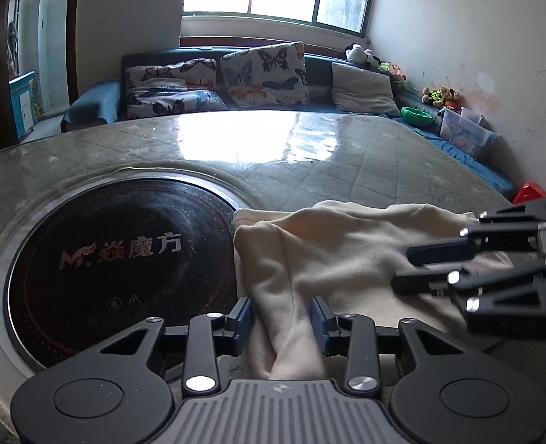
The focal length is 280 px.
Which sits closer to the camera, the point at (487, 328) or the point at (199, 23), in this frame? the point at (487, 328)
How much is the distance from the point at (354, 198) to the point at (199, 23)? 8.1 feet
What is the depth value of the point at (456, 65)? 5.4 feet
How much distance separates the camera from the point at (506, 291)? 0.3 feet
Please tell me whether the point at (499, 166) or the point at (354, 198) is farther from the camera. the point at (499, 166)
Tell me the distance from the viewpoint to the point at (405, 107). 6.8 feet
